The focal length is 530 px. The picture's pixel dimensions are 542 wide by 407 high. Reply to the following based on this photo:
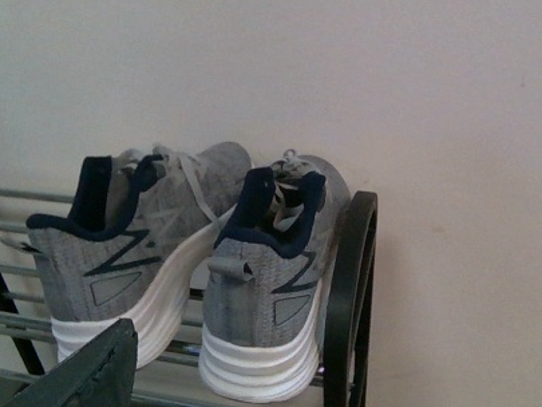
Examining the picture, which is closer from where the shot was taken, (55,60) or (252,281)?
(252,281)

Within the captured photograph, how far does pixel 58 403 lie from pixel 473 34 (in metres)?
0.473

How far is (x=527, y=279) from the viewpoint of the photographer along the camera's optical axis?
1.849ft

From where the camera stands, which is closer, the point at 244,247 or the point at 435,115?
the point at 244,247

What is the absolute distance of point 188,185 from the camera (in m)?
0.464

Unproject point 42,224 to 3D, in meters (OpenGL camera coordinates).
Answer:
(-0.152, -0.014, -0.368)

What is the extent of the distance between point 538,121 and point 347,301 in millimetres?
287

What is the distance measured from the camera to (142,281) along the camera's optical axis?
39.4 cm

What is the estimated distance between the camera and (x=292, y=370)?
369mm

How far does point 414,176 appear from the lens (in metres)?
0.535

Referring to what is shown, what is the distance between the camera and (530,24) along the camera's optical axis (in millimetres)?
447

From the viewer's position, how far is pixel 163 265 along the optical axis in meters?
0.408

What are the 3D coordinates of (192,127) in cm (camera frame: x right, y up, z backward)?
(-8.2, 7.9, -57.1)

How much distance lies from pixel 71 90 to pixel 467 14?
41.0cm

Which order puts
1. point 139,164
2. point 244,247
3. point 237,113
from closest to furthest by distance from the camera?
point 244,247 → point 139,164 → point 237,113

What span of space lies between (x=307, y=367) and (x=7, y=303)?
22.98 inches

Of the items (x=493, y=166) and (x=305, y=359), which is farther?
(x=493, y=166)

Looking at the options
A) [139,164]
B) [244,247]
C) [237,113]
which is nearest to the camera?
[244,247]

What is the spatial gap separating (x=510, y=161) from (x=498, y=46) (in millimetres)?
114

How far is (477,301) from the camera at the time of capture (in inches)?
23.23

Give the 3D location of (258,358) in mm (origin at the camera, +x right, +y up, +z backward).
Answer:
(-8, -104, -356)

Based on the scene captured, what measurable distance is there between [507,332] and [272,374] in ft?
1.222

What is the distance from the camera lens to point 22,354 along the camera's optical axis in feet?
2.603
